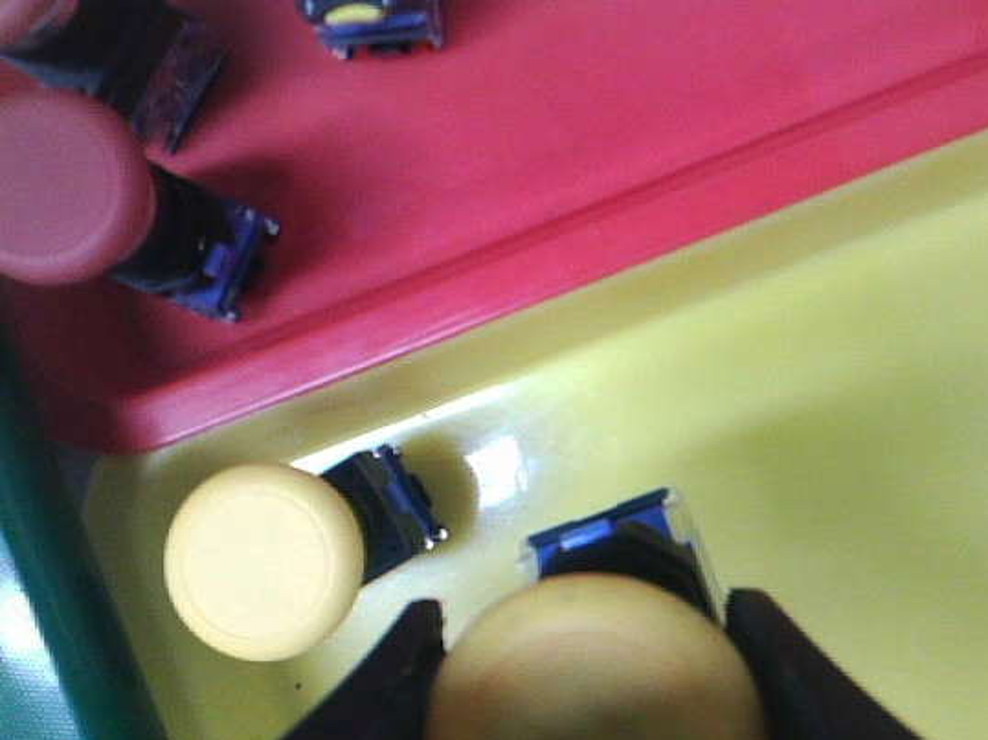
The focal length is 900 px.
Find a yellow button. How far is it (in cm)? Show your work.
Pixel: (597, 726)
Endpoints: (432, 699), (757, 699)
Size in pixels = 757 - 432 = 325 px
Actual size: about 3.3 cm
Distance from the camera = focal length * actual size / size in pixels = 900 * 3.3 / 325 = 9.1 cm
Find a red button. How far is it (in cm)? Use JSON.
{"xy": [74, 184], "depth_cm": 17.8}
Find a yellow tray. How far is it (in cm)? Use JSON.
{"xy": [955, 478], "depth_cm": 24.8}
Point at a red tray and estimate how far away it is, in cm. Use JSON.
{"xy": [606, 166], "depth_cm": 25.0}
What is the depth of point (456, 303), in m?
0.222
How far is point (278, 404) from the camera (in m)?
0.225
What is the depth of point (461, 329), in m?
0.222
